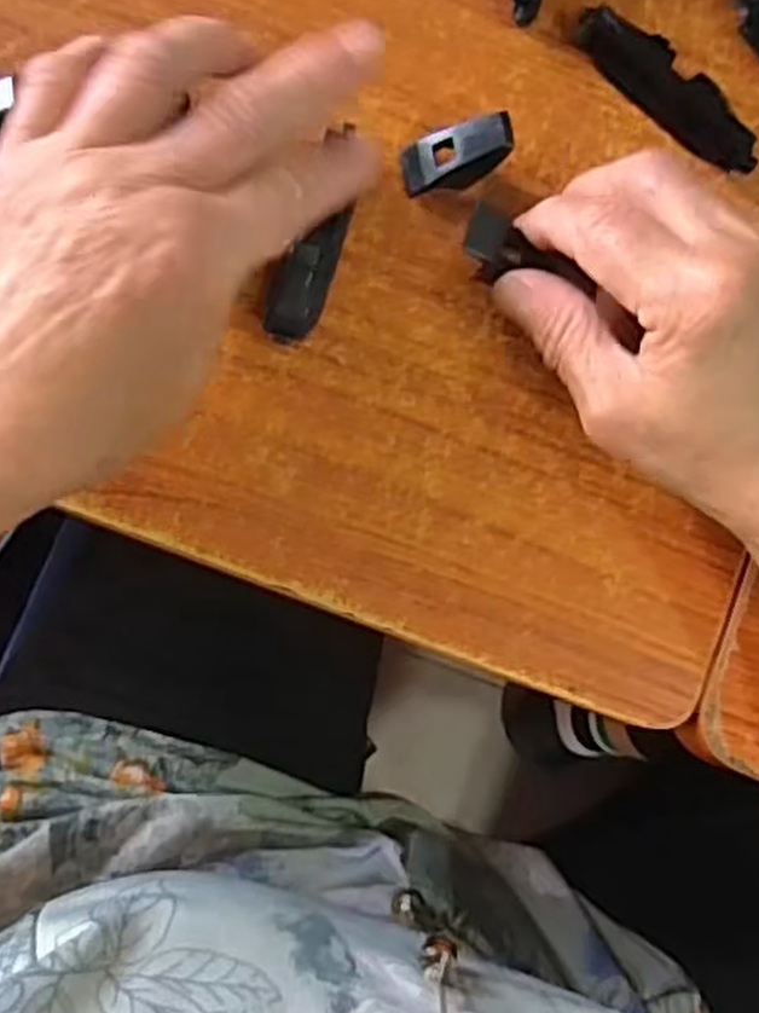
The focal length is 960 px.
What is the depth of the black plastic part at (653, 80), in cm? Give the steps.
Edges: (581, 11), (756, 165)
Physical size ≈ 8.6 cm
Apparent size = sqrt((756 - 581)^2 + (165 - 11)^2) = 233 px
Depth = focal length * physical size / apparent size = 960 * 8.6 / 233 = 35.4 cm
